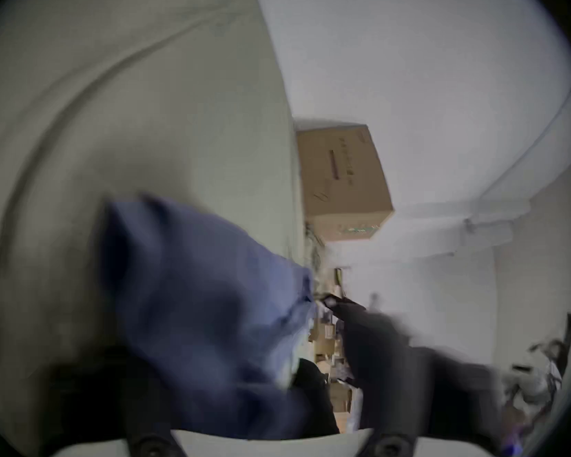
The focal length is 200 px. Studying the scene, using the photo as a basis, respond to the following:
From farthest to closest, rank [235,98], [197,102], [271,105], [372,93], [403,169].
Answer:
[403,169]
[372,93]
[271,105]
[235,98]
[197,102]

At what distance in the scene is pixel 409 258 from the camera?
3.24 meters

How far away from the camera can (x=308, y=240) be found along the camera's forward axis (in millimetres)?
927

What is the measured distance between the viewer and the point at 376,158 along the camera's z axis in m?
1.02

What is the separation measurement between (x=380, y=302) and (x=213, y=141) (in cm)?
44.6

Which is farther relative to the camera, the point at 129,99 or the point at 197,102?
the point at 197,102

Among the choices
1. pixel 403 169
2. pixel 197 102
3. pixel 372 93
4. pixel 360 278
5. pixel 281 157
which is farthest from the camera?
pixel 360 278

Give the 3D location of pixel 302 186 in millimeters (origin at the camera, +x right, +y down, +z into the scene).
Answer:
(93, -226, 1036)

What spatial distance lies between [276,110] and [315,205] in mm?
599

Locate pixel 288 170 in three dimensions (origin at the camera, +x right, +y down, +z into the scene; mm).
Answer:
(11, -167, 555)

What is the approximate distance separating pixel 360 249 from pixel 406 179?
5.893ft

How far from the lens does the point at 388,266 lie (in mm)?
3331

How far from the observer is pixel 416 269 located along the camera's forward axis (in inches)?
127.09

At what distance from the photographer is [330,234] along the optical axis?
1.27 m

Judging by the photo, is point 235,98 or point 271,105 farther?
point 271,105

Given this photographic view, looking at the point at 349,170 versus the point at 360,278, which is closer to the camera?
the point at 349,170

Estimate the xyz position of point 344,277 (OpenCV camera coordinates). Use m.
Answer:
(1.086, 0.897, 3.419)

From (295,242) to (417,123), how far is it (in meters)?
1.26

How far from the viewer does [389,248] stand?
3.28 meters

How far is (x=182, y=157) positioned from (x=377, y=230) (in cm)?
129.7

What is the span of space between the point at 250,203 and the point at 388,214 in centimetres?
94.9

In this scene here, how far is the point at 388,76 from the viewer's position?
748 mm

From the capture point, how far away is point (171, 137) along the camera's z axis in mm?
87
